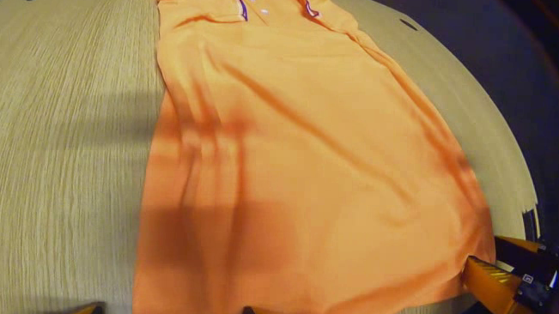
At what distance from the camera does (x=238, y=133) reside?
0.643 feet

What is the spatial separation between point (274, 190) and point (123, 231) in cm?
10.1

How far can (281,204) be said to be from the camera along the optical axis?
6.92 inches

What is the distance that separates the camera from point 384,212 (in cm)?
20.1

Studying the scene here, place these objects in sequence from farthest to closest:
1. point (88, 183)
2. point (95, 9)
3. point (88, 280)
point (95, 9), point (88, 183), point (88, 280)

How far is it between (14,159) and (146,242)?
132 mm

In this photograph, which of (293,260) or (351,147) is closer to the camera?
(293,260)

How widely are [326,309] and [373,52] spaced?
1.135 ft

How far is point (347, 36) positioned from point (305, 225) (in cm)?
31.7

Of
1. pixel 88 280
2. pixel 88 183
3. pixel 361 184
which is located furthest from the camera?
pixel 361 184

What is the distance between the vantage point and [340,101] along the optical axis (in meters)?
0.253

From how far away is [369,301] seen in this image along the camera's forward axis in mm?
162

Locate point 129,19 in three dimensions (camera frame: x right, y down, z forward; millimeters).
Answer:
(-154, -200, 260)

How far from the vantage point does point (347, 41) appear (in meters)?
0.343

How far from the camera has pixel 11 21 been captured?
0.747 feet

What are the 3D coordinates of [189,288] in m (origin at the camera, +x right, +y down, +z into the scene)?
(-0.047, 0.086, 0.134)

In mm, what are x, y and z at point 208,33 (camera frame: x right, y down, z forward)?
(-60, -149, 259)

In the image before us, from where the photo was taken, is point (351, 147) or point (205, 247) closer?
point (205, 247)

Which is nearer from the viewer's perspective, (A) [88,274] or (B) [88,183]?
(A) [88,274]

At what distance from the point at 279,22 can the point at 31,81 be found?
0.296 metres

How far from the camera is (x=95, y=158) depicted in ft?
0.517

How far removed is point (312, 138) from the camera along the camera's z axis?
214 millimetres

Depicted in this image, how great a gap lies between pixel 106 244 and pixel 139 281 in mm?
34
